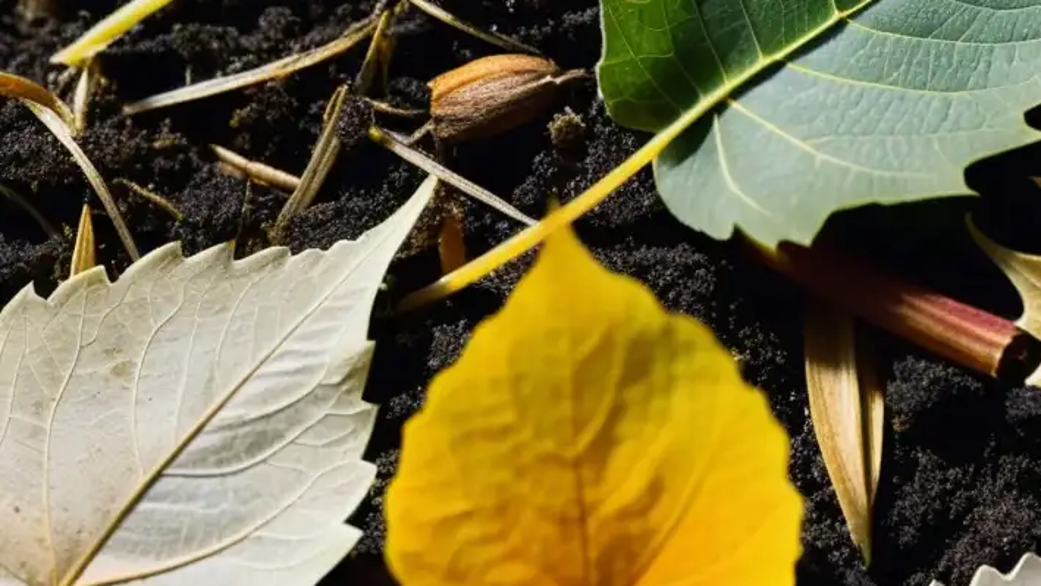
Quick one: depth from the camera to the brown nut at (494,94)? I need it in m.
about 0.246 metres
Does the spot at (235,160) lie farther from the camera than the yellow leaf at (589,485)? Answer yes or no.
yes
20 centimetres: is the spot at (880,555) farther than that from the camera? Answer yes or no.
yes
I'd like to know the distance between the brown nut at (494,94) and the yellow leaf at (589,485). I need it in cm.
about 5.6 centimetres
